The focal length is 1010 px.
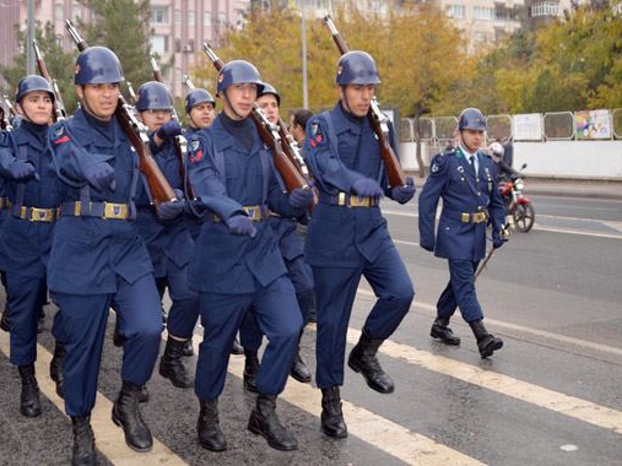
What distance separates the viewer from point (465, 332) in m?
8.83

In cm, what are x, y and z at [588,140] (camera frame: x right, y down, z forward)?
(990, -331, 3611)

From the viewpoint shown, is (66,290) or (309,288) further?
(309,288)

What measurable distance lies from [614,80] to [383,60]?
12.1 metres

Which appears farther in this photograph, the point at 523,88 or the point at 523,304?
the point at 523,88

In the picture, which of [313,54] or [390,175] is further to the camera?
[313,54]

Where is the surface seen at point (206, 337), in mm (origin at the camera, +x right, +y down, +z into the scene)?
(-578, 581, 5607)

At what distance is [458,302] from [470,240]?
0.50 meters

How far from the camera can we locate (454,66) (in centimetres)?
4311

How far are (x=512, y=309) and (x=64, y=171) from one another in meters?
5.90

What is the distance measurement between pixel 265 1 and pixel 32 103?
66.0 meters

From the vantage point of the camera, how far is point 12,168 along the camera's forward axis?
6.22 m

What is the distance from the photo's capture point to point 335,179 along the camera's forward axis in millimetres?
5750

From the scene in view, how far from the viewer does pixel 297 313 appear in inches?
219

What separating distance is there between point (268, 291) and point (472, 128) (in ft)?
10.3

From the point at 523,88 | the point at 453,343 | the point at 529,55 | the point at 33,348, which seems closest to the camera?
the point at 33,348

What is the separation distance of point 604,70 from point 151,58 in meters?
33.8

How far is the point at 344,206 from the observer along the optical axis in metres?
5.97

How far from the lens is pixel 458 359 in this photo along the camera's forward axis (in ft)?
25.4

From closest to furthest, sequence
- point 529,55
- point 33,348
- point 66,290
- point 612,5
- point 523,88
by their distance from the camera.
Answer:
point 66,290
point 33,348
point 612,5
point 523,88
point 529,55

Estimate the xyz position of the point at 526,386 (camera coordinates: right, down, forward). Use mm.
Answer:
(1469, 1047, 6876)

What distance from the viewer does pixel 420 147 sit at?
43.3 metres

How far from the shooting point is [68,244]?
5.40 m
